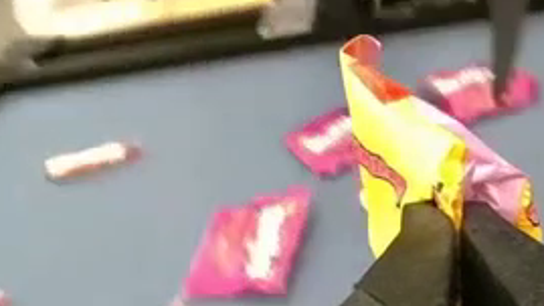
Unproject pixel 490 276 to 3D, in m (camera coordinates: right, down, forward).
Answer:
(0.028, 0.016, 0.080)

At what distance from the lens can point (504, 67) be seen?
0.219m

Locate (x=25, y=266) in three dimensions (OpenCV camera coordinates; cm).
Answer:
(-17.1, 8.0, 50.4)

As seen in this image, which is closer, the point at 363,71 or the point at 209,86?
the point at 363,71

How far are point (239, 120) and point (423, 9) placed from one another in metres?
0.201

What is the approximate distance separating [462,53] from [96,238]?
32.9 centimetres

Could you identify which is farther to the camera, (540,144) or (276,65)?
(276,65)

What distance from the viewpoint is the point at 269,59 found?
2.086 ft

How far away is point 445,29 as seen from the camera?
1.939 ft

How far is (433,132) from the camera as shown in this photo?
0.367 ft

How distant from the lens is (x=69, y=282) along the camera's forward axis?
476 mm

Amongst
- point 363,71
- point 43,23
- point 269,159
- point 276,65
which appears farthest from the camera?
point 43,23

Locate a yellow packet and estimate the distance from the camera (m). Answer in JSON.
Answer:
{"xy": [415, 155], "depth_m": 0.110}

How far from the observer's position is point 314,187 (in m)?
0.476

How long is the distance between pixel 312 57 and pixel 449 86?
0.504 feet

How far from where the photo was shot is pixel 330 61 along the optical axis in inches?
23.69

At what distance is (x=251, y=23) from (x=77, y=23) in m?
0.234

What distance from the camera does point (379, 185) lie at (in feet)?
0.399
